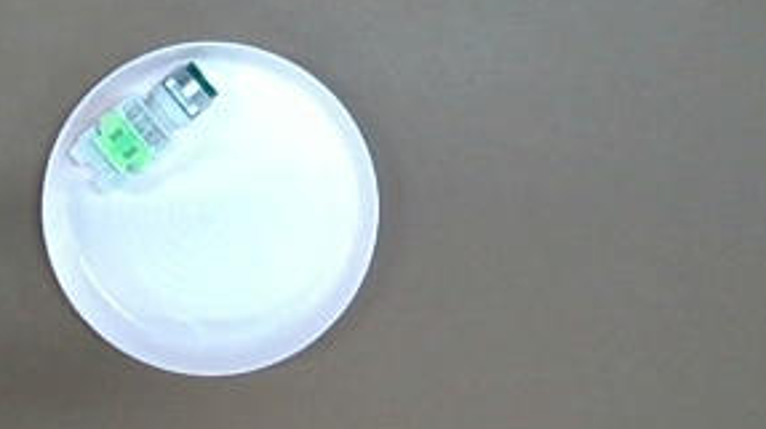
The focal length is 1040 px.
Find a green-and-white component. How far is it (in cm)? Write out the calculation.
Location: (134, 131)
Opposite edges: (93, 169), (203, 76)
Size in the image = √((203 − 93)² + (169 − 76)²) = 144 px
Actual size ≈ 7.7 cm
Depth = focal length × actual size ÷ size in the image = 1040 × 7.7 ÷ 144 = 55.6 cm
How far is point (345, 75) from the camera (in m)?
0.58
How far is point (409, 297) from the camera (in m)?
0.59
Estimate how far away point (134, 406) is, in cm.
59.5
